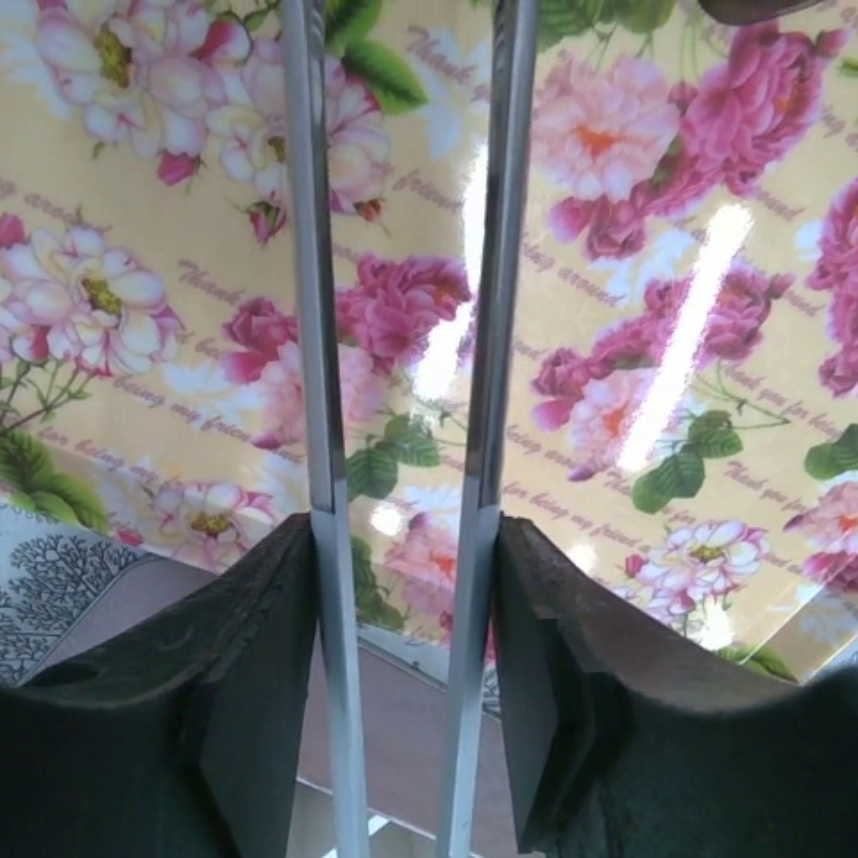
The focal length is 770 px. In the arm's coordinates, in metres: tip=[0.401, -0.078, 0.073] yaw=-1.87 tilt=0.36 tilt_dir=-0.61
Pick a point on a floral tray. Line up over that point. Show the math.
Floral tray: at (846, 295)
Going straight down, the gripper lands at: (388, 402)
Offset right in the image ≈ 0.116 m
Offset up in the image ≈ 0.026 m
Image right, in the arm's axes = (cos(yaw), sin(yaw)) = (cos(-1.87), sin(-1.87)) = (-0.295, -0.956)
Image up, in the arm's axes = (-sin(yaw), cos(yaw)) = (0.956, -0.295)
Move = offset right × image right + offset up × image up = 0.116 × (-0.295, -0.956) + 0.026 × (0.956, -0.295) = (-0.009, -0.119) m
Target = tip + move = (0.401, -0.078) + (-0.009, -0.119) = (0.392, -0.197) m
Distance to move = √((-0.009)² + (-0.119)²) = 0.119 m
Lined up before moving (within 0.02 m)? 0.119 ≥ 0.02, so no
